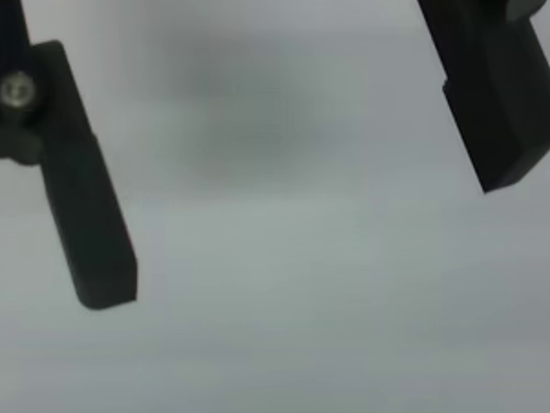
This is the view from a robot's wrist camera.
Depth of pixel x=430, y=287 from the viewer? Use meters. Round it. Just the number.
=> 0.23
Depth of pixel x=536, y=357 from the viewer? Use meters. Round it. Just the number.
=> 0.22
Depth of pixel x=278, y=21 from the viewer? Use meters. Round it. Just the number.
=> 0.27
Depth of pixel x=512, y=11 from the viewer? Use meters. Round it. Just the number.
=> 0.16
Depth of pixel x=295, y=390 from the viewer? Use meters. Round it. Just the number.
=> 0.22
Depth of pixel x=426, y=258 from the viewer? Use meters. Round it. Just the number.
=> 0.23
